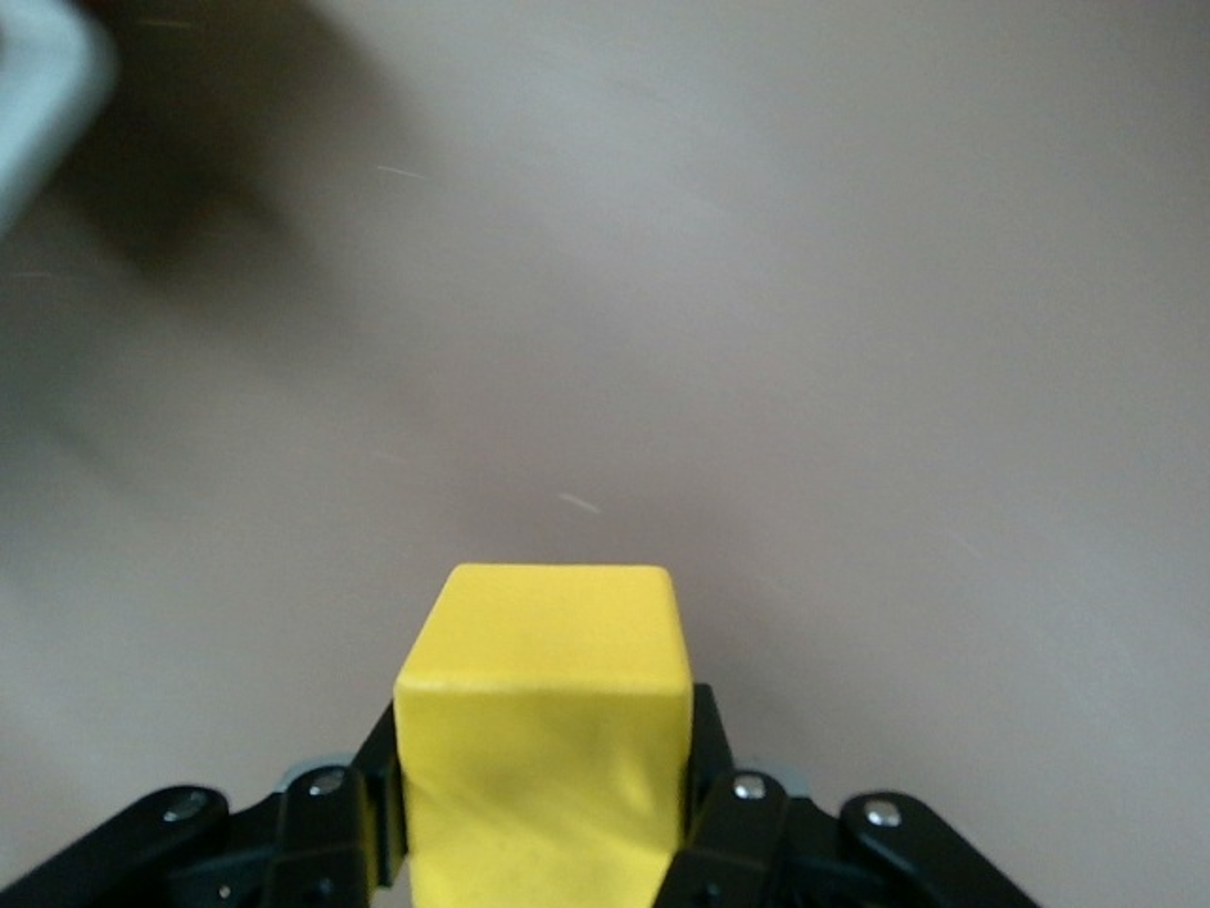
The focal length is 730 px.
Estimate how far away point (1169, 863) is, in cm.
37.1
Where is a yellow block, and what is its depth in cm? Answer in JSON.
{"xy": [543, 689], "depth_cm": 12.8}
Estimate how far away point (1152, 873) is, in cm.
37.2
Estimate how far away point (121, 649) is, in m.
0.41
